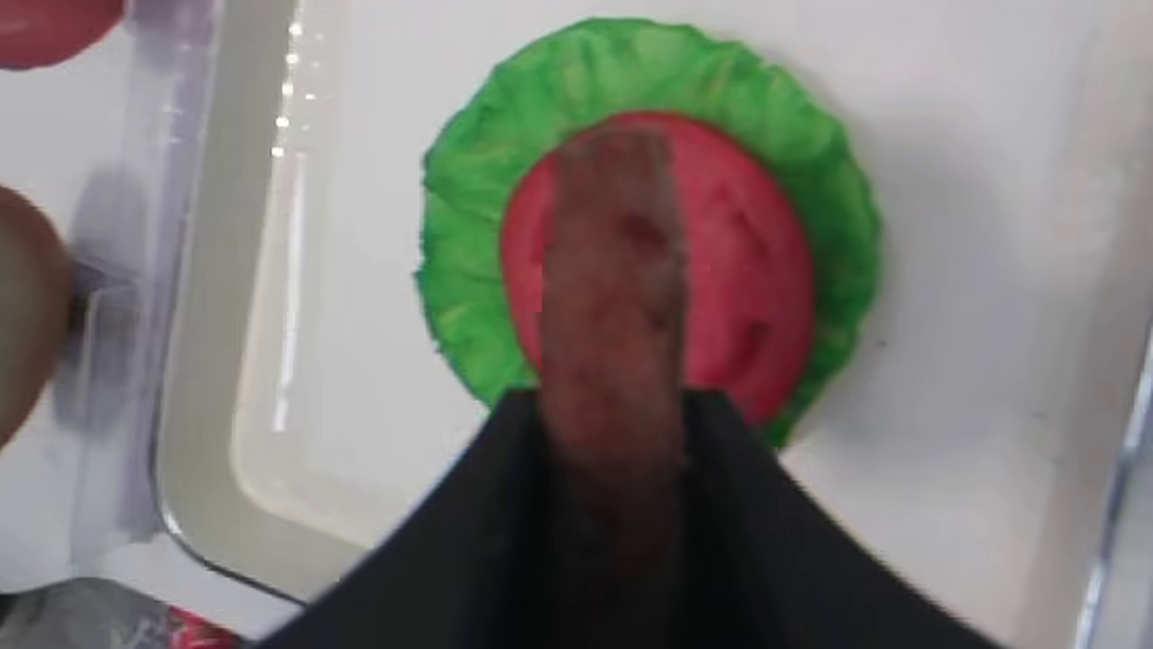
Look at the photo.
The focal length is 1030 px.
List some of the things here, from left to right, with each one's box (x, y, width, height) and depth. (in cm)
- green toy lettuce: [417, 19, 464, 428]; 26.2 cm
- red toy tomato: [502, 112, 312, 312]; 24.2 cm

